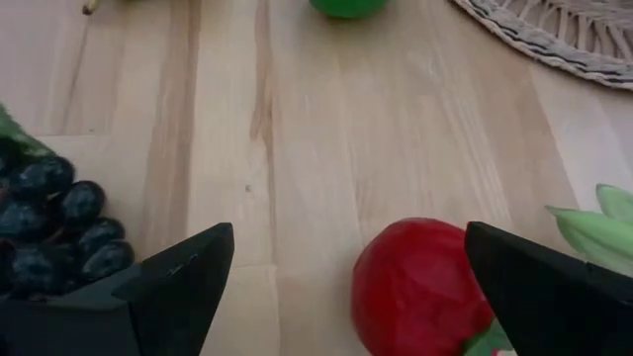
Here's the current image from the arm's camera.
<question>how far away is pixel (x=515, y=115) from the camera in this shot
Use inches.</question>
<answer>About 8.5 inches.</answer>
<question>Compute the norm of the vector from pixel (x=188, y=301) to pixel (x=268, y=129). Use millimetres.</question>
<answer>Roughly 131 millimetres.</answer>
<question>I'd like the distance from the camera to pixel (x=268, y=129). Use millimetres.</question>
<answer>I'd estimate 194 millimetres.</answer>
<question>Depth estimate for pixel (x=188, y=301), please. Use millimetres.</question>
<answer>I'd estimate 77 millimetres.</answer>
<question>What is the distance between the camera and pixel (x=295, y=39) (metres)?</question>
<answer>That's 0.220 metres.</answer>
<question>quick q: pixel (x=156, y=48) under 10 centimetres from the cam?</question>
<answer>No.</answer>
